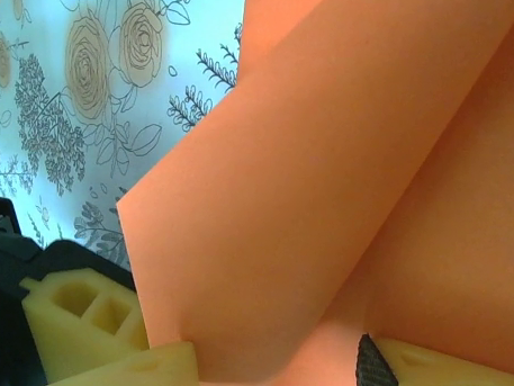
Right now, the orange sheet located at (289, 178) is four centimetres from the gripper tips.
